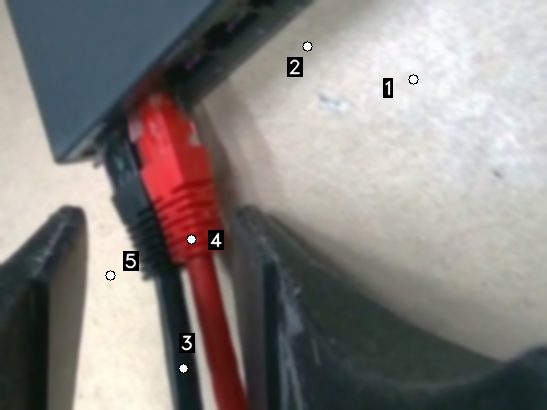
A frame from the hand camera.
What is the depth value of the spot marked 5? 198 mm
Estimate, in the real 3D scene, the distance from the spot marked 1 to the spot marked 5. 111 mm
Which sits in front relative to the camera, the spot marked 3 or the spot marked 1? The spot marked 1
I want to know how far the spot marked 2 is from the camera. 136 mm
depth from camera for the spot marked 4 146 mm
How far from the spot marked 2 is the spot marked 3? 71 mm
